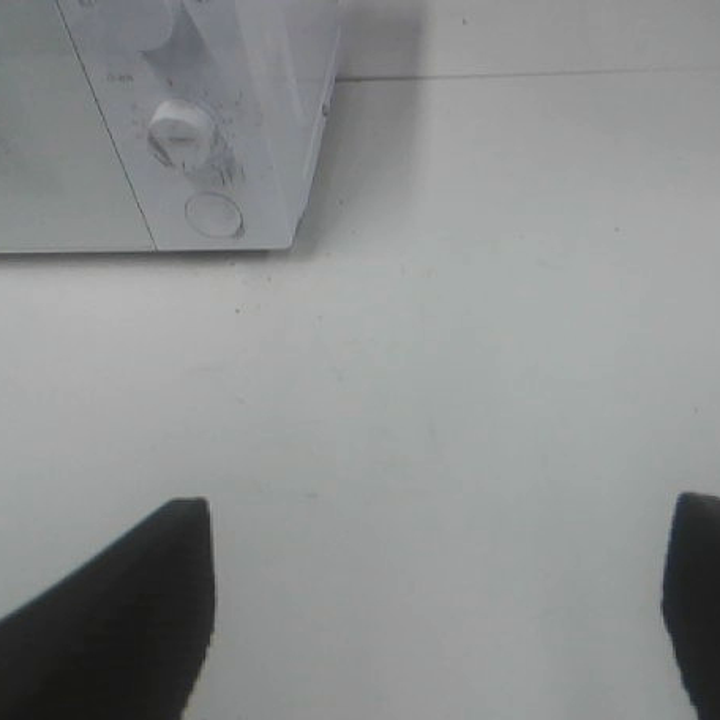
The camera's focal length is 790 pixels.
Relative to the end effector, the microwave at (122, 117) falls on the left.
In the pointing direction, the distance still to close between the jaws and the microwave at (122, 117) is 385 millimeters.
